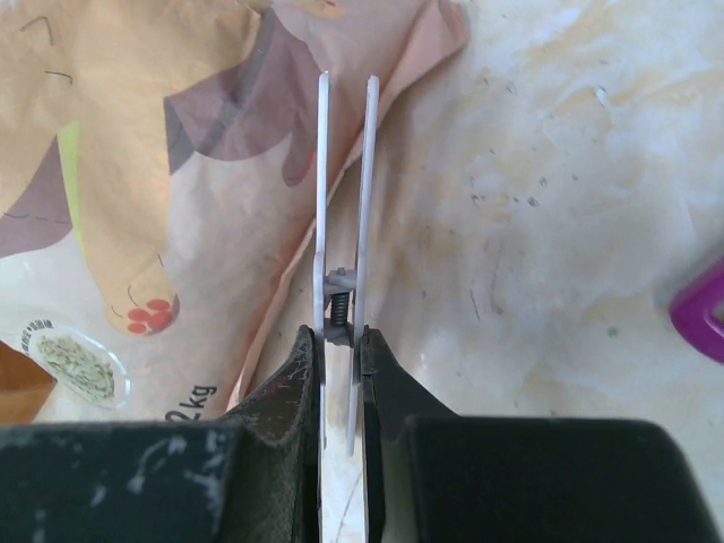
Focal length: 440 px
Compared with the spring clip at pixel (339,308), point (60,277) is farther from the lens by 2.6 cm.
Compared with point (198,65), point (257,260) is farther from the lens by 2.5 cm.
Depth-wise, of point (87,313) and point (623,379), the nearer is point (623,379).
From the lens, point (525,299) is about 15.7 cm away.
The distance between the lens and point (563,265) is 14.9 cm.
